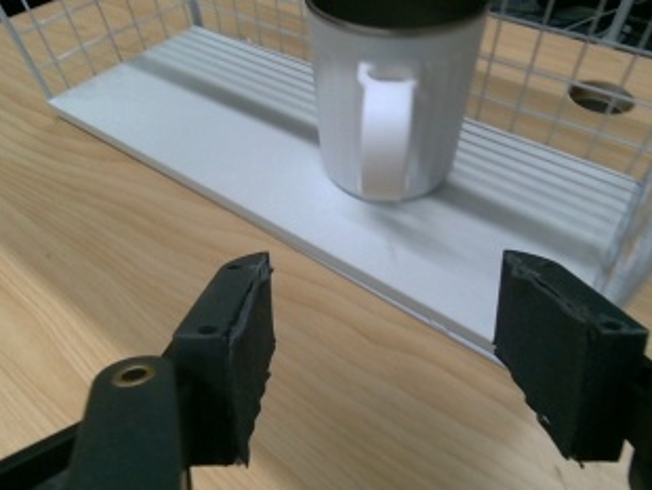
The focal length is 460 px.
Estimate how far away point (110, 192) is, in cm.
30.2
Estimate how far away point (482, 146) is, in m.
0.30
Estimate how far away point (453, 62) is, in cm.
20.5
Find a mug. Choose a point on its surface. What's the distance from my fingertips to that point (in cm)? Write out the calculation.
Where the fingertips would meet: at (382, 278), depth ≈ 11.2 cm
Mug: at (394, 47), depth ≈ 19.1 cm
Ahead = object depth − fingertip depth = 19.1 − 11.2 = 7.9 cm
Right of the fingertips ≈ 1.1 cm
Down from the fingertips ≈ -9.2 cm
Distance = √(ahead² + right² + down²) = √(7.9² + 1.1² + (-9.2)²) = 12.2 cm
